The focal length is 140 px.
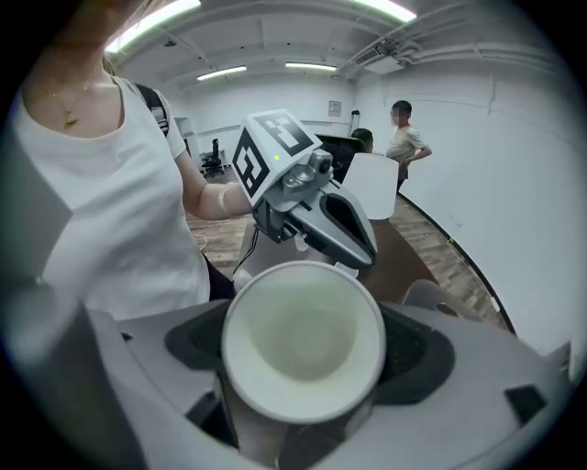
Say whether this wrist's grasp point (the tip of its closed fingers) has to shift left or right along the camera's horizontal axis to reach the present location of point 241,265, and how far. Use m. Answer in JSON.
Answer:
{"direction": "left", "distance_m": 0.227}

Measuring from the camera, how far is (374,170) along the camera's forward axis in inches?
13.37

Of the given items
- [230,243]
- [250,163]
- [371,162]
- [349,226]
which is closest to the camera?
[250,163]

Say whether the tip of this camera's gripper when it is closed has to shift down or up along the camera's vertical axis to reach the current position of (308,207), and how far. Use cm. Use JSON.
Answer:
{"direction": "up", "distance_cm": 8.0}

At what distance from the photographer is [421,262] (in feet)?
1.63

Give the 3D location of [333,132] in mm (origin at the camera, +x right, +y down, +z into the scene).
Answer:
(1129, -3552, 4098)

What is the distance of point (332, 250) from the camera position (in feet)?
0.46

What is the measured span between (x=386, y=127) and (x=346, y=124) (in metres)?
1.94

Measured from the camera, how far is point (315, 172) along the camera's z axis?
135mm

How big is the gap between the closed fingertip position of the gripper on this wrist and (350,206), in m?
0.12

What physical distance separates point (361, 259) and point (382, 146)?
405.2 cm

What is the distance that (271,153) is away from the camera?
10.2 cm

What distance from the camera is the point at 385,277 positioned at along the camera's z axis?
0.46 metres

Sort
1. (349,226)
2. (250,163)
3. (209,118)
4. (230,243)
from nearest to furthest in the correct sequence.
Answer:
(250,163), (349,226), (230,243), (209,118)

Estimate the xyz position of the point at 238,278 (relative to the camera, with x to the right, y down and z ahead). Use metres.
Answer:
(-0.236, 0.165, 0.480)

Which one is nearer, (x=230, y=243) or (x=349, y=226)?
(x=349, y=226)

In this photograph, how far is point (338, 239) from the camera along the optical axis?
0.13 meters

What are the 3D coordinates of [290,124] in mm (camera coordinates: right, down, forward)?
(-11, -116, 122)

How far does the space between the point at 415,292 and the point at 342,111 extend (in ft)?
18.39

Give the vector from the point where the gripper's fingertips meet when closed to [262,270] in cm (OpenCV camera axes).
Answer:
(-13.7, 8.1, 39.6)

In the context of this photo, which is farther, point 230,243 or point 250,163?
point 230,243

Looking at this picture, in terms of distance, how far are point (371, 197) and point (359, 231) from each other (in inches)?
11.28

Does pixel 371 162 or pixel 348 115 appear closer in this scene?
pixel 371 162

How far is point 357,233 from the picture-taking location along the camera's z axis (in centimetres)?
15.4

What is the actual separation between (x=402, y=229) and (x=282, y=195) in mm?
2311

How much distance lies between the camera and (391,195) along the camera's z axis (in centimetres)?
36.7

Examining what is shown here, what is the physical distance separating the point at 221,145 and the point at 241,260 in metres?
5.03
